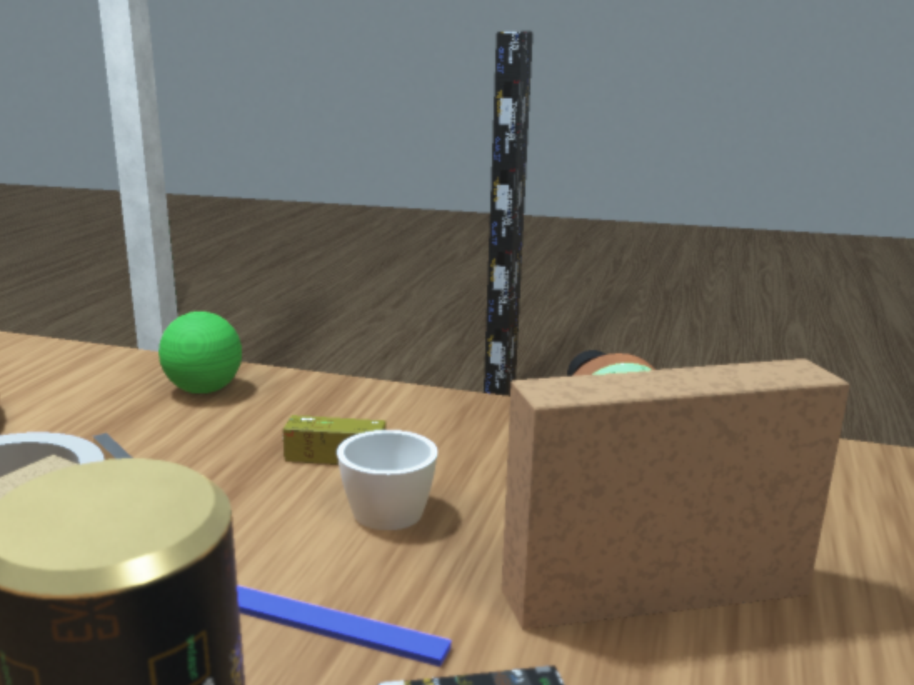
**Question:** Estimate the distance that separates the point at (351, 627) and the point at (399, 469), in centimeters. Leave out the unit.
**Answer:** 12

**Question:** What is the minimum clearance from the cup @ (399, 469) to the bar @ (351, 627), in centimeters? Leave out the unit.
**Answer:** 7

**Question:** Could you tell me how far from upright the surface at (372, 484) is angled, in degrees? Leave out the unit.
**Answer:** 6

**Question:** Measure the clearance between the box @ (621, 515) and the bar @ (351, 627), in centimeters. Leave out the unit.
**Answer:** 3

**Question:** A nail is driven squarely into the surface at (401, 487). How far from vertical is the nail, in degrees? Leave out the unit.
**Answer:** 82

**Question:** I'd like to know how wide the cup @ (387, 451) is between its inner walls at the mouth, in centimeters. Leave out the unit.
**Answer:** 4

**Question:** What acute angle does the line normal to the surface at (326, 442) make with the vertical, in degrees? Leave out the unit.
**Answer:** 90

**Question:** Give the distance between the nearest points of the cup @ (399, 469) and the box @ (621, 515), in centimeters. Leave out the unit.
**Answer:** 6

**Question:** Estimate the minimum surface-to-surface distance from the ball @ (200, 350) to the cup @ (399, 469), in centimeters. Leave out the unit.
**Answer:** 16

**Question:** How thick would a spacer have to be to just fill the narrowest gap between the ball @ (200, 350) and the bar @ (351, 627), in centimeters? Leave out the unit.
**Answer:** 20

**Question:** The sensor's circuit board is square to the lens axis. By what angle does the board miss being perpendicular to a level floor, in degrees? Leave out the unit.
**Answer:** 19

